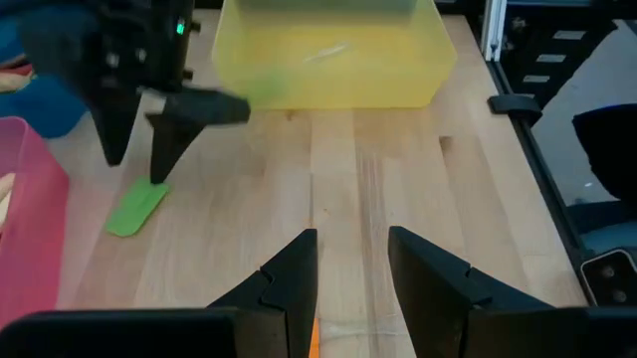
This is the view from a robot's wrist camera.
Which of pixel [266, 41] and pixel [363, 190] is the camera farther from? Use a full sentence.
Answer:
Between pixel [363, 190] and pixel [266, 41], the one that lies farther from the camera is pixel [266, 41].
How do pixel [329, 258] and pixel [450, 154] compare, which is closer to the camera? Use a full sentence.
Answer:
Checking pixel [329, 258] against pixel [450, 154], the one with less depth is pixel [329, 258].
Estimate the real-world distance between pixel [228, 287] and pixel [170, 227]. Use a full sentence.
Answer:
Measured point to point, pixel [228, 287] and pixel [170, 227] are 3.2 in apart.
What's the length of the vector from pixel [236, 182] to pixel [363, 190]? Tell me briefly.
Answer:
Pixel [236, 182] and pixel [363, 190] are 5.0 in apart.
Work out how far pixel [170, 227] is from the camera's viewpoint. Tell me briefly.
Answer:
The photo places pixel [170, 227] at a depth of 11.6 in.
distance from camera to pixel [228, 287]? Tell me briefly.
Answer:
The distance between the lens and pixel [228, 287] is 10.5 in.
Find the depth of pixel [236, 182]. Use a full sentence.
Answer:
From the look of it, pixel [236, 182] is 12.6 in from the camera.
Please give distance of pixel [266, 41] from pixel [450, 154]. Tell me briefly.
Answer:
The distance from pixel [266, 41] to pixel [450, 154] is 11.4 in.
